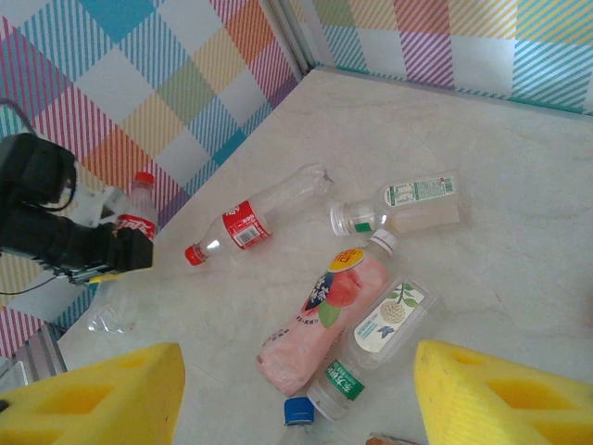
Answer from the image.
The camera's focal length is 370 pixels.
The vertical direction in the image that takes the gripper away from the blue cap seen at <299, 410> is up.
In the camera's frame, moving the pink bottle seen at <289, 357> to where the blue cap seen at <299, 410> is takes 1.0 cm right, 5.0 cm down and 0.9 cm back.
